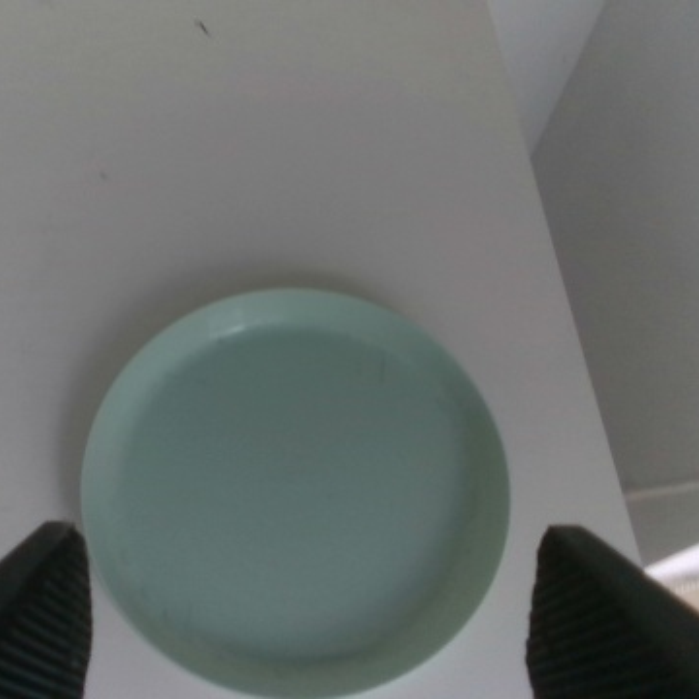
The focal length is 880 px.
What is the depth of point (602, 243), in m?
0.720
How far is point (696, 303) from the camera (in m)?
0.597
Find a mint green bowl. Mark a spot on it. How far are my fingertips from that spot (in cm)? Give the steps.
Where the fingertips would meet: pixel (317, 582), depth ≈ 11.9 cm
Mint green bowl: pixel (298, 492), depth ≈ 39.8 cm
Ahead = object depth − fingertip depth = 39.8 − 11.9 = 27.9 cm
Right of the fingertips ≈ 0.7 cm
Down from the fingertips ≈ 3.4 cm
Straight-line distance = √(ahead² + right² + down²) = √(27.9² + 0.7² + 3.4²) = 28.1 cm
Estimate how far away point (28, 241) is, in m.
0.446
